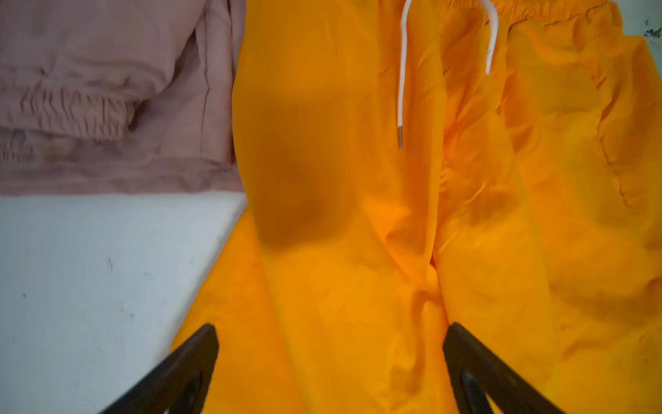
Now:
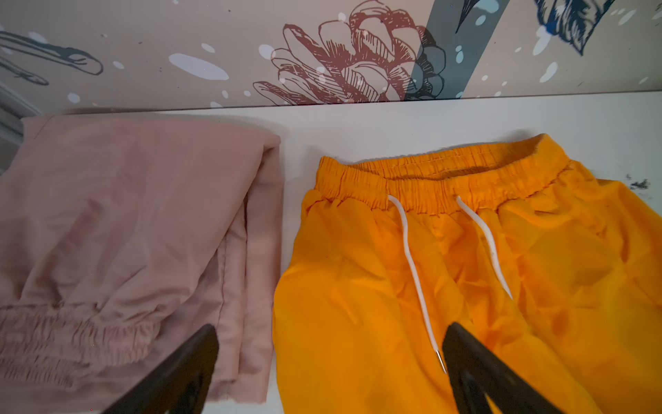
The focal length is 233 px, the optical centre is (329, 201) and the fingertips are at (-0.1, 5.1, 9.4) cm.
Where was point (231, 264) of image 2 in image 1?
[215, 48]
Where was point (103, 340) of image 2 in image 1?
[62, 104]
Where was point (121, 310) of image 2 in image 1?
[78, 69]
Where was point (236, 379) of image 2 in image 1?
[228, 168]
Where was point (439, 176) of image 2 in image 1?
out of view
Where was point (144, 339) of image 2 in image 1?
[117, 116]
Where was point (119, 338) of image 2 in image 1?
[84, 105]
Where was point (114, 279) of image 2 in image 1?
[59, 31]
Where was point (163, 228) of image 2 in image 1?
out of view
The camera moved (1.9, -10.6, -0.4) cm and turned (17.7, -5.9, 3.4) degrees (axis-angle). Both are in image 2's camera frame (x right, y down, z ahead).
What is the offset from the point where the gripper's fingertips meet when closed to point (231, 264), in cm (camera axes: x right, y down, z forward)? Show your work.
In image 1: (215, 48)
Lens distortion: small, but non-square pixels can throw off triangulation
Depth ≈ 23.4 cm
Right of the camera ≈ -9.8 cm
Down from the camera ≈ 5.9 cm
Offset = (right, down, depth) − fingertips = (-9.8, 5.9, 23.4) − (-0.1, 5.1, 9.4) = (-9.7, 0.8, 14.0) cm
Between the fingers? no
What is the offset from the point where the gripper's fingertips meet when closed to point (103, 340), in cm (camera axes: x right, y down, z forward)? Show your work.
In image 1: (62, 104)
Lens distortion: small, but non-square pixels can throw off triangulation
Depth ≈ 19.5 cm
Right of the camera ≈ -19.0 cm
Down from the camera ≈ 10.9 cm
Offset = (right, down, depth) − fingertips = (-19.0, 10.9, 19.5) − (-0.1, 5.1, 9.4) = (-18.9, 5.8, 10.1) cm
Between the fingers? no
